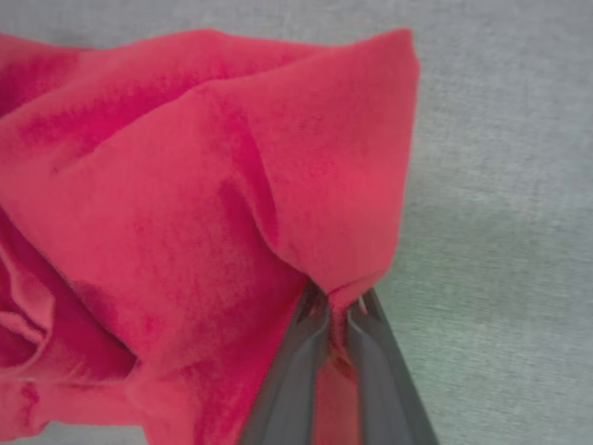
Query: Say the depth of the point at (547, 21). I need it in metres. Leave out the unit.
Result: 0.118
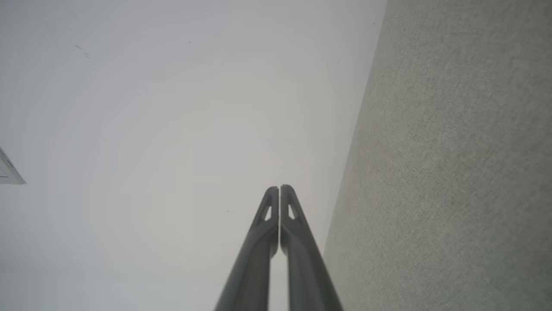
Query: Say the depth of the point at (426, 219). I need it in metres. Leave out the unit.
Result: 0.182
